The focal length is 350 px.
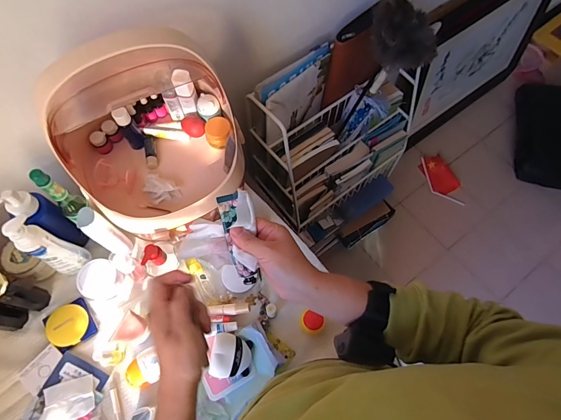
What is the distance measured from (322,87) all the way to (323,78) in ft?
0.11

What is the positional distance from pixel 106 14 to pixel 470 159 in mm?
1671

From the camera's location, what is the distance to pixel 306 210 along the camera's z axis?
1.08m

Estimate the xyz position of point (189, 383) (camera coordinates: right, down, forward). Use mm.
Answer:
(-92, 175, 344)

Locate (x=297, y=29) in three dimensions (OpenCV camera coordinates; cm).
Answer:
(4.2, -44.6, 88.6)

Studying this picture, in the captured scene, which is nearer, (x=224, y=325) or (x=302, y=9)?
(x=224, y=325)

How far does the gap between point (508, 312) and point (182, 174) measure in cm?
57.8

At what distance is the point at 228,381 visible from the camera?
2.061ft

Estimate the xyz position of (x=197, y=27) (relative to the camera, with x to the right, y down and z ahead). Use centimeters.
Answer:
(-15.8, -34.6, 68.1)

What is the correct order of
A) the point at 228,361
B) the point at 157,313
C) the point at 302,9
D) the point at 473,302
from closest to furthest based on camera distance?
the point at 157,313, the point at 473,302, the point at 228,361, the point at 302,9

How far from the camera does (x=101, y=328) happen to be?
2.219 feet

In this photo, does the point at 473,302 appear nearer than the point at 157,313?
No

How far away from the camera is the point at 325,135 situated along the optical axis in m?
0.98

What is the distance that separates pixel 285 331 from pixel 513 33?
1.76 m

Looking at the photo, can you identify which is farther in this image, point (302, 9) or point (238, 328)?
point (302, 9)

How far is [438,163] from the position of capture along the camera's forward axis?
5.658ft

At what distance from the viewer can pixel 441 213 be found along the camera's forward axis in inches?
63.02

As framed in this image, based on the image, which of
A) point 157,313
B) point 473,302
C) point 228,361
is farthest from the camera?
point 228,361

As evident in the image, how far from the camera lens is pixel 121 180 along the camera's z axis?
663 millimetres

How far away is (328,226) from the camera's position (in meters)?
1.33

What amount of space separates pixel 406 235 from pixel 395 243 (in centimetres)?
6.5

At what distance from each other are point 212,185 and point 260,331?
0.969ft

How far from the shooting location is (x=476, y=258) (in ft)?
5.13
